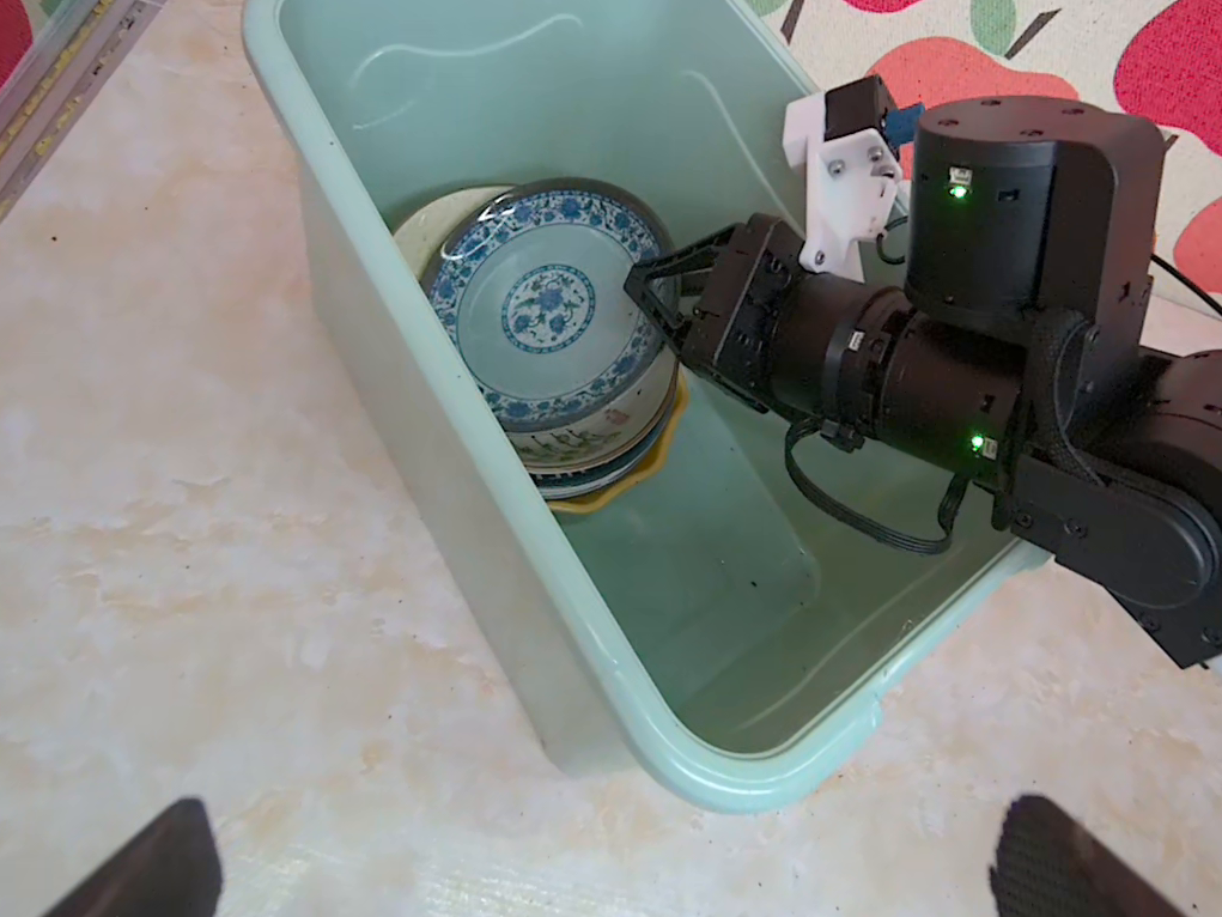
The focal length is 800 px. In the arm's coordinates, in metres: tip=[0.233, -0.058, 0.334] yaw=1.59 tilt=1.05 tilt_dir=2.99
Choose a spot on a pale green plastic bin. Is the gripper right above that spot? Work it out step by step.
Pale green plastic bin: pixel (624, 43)
Going straight down, the gripper lands at: (398, 896)
Offset right in the image ≈ 0.069 m
Offset up in the image ≈ 0.397 m
Image right, in the arm's axes = (cos(yaw), sin(yaw)) = (cos(1.59), sin(1.59)) = (-0.019, 1.000)
Image up, in the arm's axes = (-sin(yaw), cos(yaw)) = (-1.000, -0.019)
Move = offset right × image right + offset up × image up = 0.069 × (-0.019, 1.000) + 0.397 × (-1.000, -0.019) = (-0.398, 0.061) m
Target = tip + move = (0.233, -0.058) + (-0.398, 0.061) = (-0.165, 0.003) m
Length of the move = √((-0.398)² + 0.061²) = 0.403 m
Lined up (within 0.02 m)? 0.403 ≥ 0.02, so no
